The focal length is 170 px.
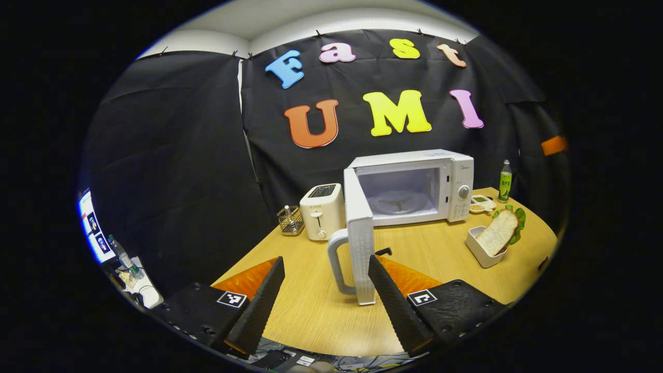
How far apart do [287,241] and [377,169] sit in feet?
1.310

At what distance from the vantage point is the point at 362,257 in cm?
18.1

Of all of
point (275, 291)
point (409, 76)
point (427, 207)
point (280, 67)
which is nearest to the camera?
point (275, 291)

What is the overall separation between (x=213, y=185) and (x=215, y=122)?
38.1 cm

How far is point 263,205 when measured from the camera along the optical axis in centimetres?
91.3

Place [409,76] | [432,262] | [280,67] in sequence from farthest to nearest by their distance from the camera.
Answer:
1. [280,67]
2. [409,76]
3. [432,262]

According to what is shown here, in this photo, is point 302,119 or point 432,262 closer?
point 432,262

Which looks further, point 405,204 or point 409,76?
point 409,76

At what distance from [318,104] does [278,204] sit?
67.9 cm

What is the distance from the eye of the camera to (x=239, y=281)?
0.293 ft

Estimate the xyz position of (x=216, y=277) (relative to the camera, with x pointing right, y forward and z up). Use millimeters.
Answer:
(-616, 614, -548)

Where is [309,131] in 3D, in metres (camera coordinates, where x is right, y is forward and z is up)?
(-0.106, 0.817, 0.341)

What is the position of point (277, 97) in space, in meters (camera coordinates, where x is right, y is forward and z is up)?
(-0.297, 0.781, 0.599)

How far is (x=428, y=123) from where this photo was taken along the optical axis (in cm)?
69.7

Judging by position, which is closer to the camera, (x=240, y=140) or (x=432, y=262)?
(x=432, y=262)

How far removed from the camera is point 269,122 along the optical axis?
0.818 m

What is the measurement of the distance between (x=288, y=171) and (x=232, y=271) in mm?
637

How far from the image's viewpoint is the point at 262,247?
50.9cm

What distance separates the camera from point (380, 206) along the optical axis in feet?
1.885

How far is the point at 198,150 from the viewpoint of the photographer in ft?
1.945

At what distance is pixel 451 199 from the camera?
0.401m

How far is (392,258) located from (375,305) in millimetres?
157

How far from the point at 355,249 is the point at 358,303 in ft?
0.630
